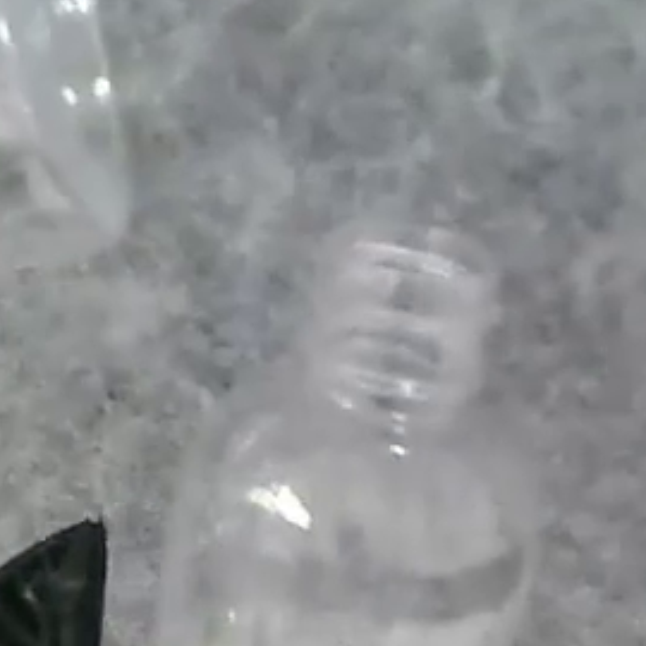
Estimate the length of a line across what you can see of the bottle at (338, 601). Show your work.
Physical size ≈ 5.2 cm
Edges: (164, 578), (515, 625)
Apparent size = √((515 - 164)² + (625 - 578)²) = 354 px
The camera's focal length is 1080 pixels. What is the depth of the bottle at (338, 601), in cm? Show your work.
Depth = focal length · physical size / apparent size = 1080 · 5.2 / 354 = 15.9 cm
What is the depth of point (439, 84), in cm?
12.6
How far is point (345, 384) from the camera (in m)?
0.144
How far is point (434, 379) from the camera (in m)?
0.142
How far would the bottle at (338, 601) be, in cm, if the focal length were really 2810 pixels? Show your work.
Depth = focal length · physical size / apparent size = 2810 · 5.2 / 354 = 41.3 cm
